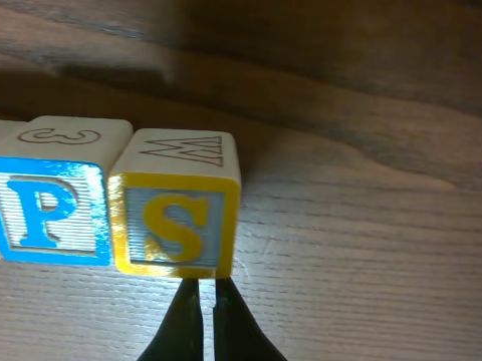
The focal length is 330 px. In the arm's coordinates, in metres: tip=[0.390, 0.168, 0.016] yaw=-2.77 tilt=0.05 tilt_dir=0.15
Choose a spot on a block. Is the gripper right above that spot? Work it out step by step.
Block: pixel (174, 178)
Spot straight below the gripper: (199, 247)
Offset right in the picture ≈ -0.005 m
Offset up in the picture ≈ 0.042 m
Picture right, in the arm's axes = (cos(yaw), sin(yaw)) = (cos(-2.77), sin(-2.77)) = (-0.932, -0.363)
Picture up, in the arm's axes = (-sin(yaw), cos(yaw)) = (0.363, -0.932)
Move = offset right * picture right + offset up * picture up = -0.005 * (-0.932, -0.363) + 0.042 * (0.363, -0.932) = (0.020, -0.037) m
New position = tip + move = (0.390, 0.168) + (0.020, -0.037) = (0.410, 0.131) m
Length of the move = sqrt(0.020^2 + (-0.037)^2) = 0.042 m
Lined up (within 0.02 m)? 0.042 >= 0.02, so no
